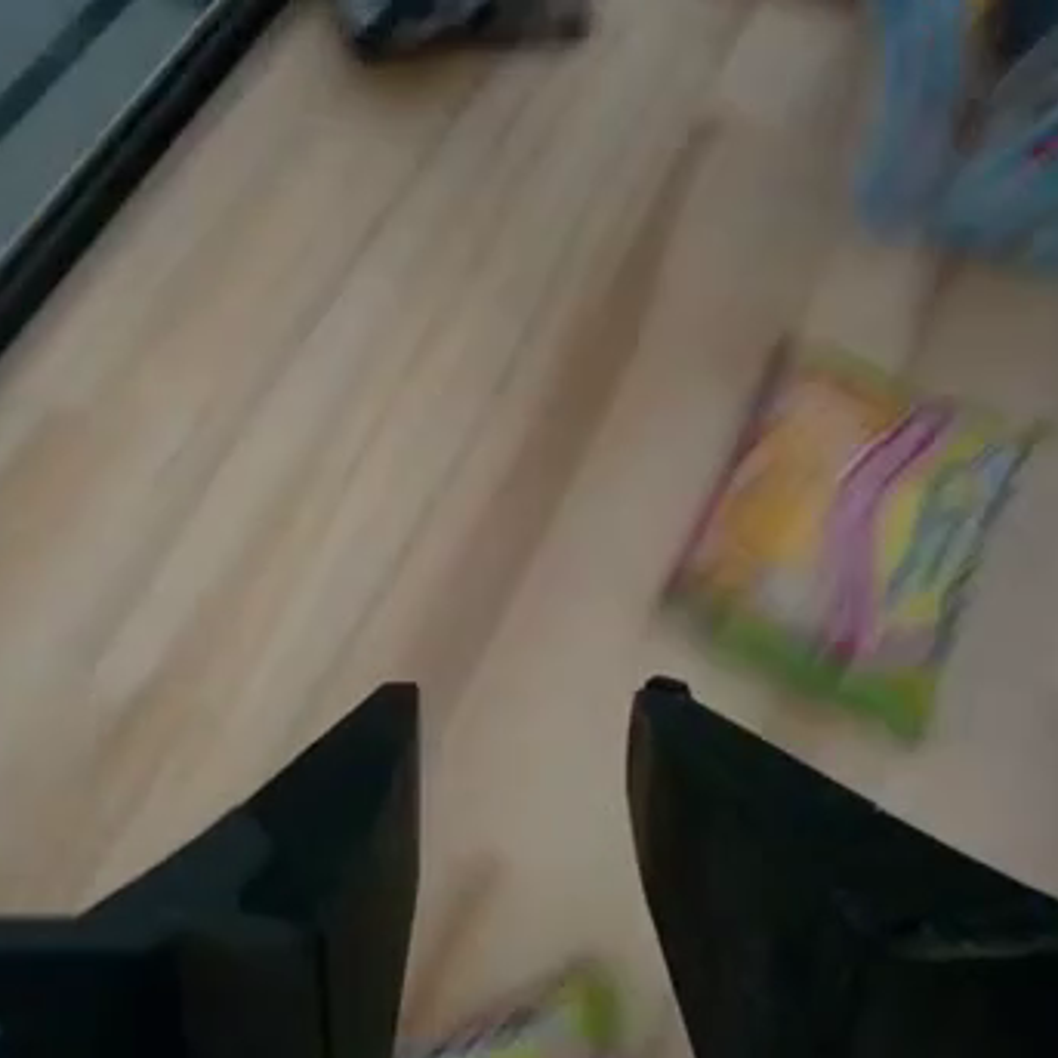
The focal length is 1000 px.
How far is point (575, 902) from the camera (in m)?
0.362
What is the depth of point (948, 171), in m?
0.443
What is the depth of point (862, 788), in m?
0.375
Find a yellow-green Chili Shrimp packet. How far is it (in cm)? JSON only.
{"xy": [828, 559], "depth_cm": 37.3}
